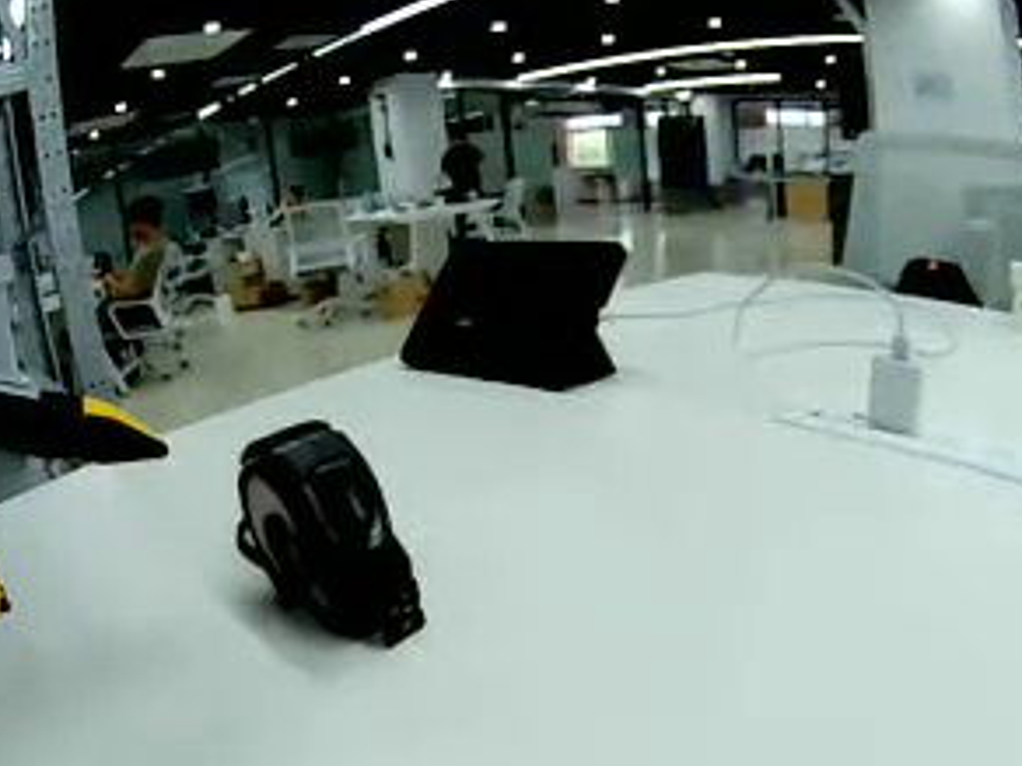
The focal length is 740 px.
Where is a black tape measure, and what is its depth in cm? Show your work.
Pixel: (316, 533)
Edge pixels: (275, 436), (357, 636)
Apparent size = √((357 - 275)² + (636 - 436)²) = 216 px
True size ≈ 9.7 cm
Depth = focal length × true size / apparent size = 740 × 9.7 / 216 = 33.2 cm
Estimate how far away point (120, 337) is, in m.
3.796
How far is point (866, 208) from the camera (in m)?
1.057
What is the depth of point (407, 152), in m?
5.086
